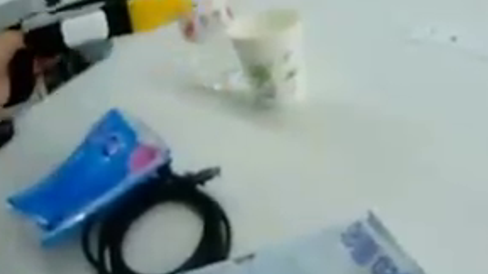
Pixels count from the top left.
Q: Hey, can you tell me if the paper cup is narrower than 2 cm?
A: No.
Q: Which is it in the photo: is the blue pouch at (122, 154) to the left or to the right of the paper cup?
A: left
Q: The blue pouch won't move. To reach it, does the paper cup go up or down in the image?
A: down
